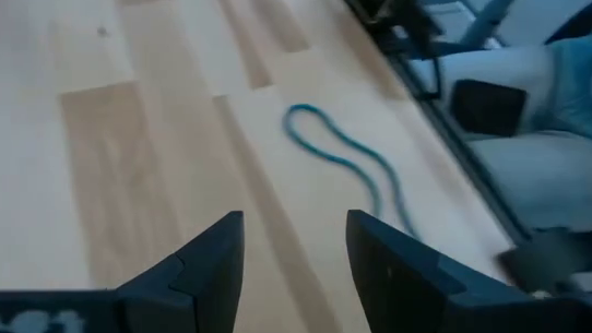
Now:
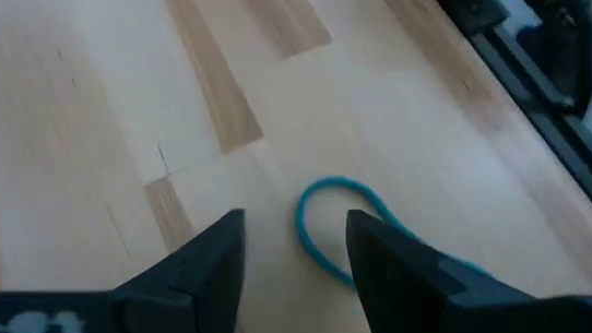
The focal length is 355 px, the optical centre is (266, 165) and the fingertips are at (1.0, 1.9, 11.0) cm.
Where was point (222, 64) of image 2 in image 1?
[253, 51]
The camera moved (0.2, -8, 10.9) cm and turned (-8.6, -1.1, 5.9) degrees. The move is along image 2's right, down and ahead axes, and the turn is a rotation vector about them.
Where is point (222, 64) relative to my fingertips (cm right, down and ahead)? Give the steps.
Match in image 1: (253, 51)
Lens distortion: small
Corrected for the turn = (253, 51) rotated by (8.6, 1.1, -5.9) degrees = (244, -9)
Disparity in y = -9 - 64 = -73 px
Pixels from centre = -9 - 165 = -174 px
Depth = (focal length * move down - pixels from centre * move ahead) / disparity = (355 * (-8) - (-174) * 10.9) / (-73) = (-2840 - (-1896.6)) / (-73) = -943.4 / (-73) = 12.9 cm
Right of the camera = (x - centre x) * depth / focal length = (222 - 266) * 12.9 / 355 = -1.6 cm
Down from the camera = (y - centre y) * depth / focal length = (64 - 165) * 12.9 / 355 = -3.7 cm
Offset = (right, down, depth) - fingertips = (-1.6, -3.7, 12.9) - (1.0, 1.9, 11.0) = (-2.6, -5.6, 1.9) cm
Between the fingers? no
